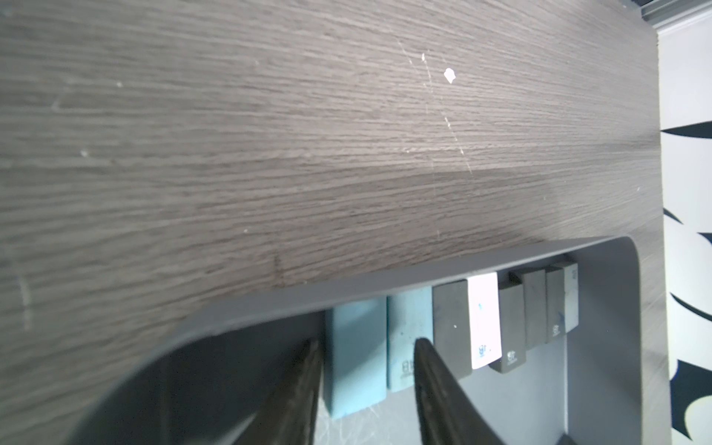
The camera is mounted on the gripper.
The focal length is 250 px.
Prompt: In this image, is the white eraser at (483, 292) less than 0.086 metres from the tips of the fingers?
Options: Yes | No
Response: Yes

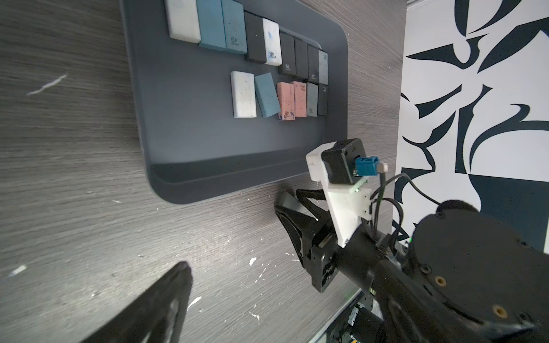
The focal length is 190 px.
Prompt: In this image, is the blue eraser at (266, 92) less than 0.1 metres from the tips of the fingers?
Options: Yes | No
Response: No

